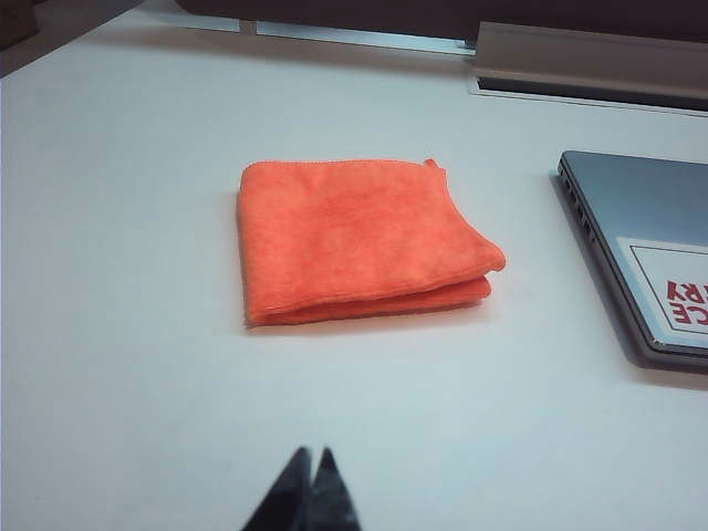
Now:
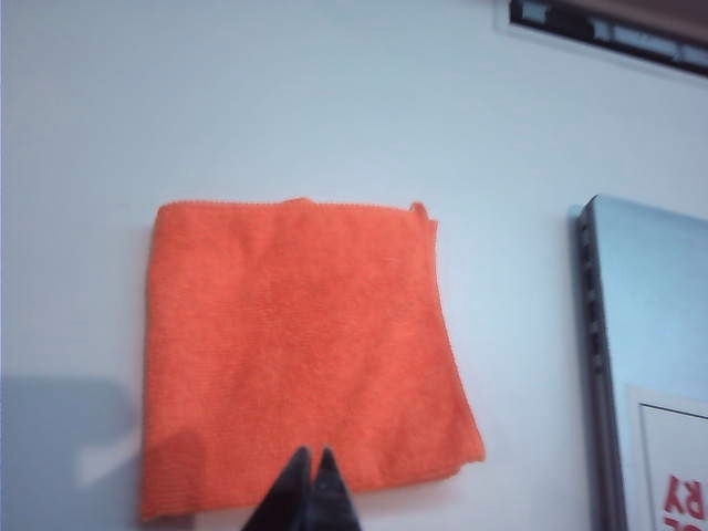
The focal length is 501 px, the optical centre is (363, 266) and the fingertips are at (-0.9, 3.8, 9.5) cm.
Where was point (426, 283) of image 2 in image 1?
[442, 195]
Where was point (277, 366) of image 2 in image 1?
[338, 236]
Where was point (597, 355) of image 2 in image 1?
[590, 232]
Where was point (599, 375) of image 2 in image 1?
[594, 242]
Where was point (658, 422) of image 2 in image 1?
[649, 255]
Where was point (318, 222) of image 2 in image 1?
[357, 169]
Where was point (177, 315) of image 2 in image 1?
[263, 216]
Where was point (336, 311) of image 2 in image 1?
[378, 209]
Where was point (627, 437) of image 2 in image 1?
[626, 265]
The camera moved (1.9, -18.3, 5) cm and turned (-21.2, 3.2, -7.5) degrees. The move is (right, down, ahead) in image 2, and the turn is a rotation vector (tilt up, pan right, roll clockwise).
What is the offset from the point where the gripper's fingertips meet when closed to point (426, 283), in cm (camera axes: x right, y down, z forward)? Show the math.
In image 1: (442, 195)
Lens distortion: small
Without the rotation = (442, 195) rotated by (21.2, -3.2, 7.5) degrees = (444, -1)
Disparity in y = -1 − 283 = -284 px
Pixels from centre = -1 − 266 = -267 px
Depth = (focal length × move down − pixels from centre × move ahead) / disparity = (501 × (-18.3) − (-267) × 5) / (-284) = (-9168.3 − (-1335)) / (-284) = -7833.3 / (-284) = 27.6 cm
Right of the camera = (x − centre x) × depth / focal length = (426 − 363) × 27.6 / 501 = 3.5 cm
Down from the camera = (y − centre y) × depth / focal length = (283 − 266) × 27.6 / 501 = 0.9 cm
From the fingertips = (right, down, depth) − fingertips = (3.5, 0.9, 27.6) − (-0.9, 3.8, 9.5) = (4.4, -2.9, 18.1) cm
Between the fingers? no
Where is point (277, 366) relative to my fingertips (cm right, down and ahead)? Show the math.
In image 1: (338, 236)
Lens distortion: small
Without the rotation = (338, 236) rotated by (21.2, -3.2, 7.5) degrees = (323, 31)
Disparity in y = 31 − 366 = -335 px
Pixels from centre = 31 − 266 = -235 px
Depth = (focal length × move down − pixels from centre × move ahead) / disparity = (501 × (-18.3) − (-235) × 5) / (-335) = (-9168.3 − (-1175)) / (-335) = -7993.3 / (-335) = 23.9 cm
Right of the camera = (x − centre x) × depth / focal length = (277 − 363) × 23.9 / 501 = -4.1 cm
Down from the camera = (y − centre y) × depth / focal length = (366 − 266) × 23.9 / 501 = 4.8 cm
From the fingertips = (right, down, depth) − fingertips = (-4.1, 4.8, 23.9) − (-0.9, 3.8, 9.5) = (-3.2, 1.0, 14.4) cm
Between the fingers? no
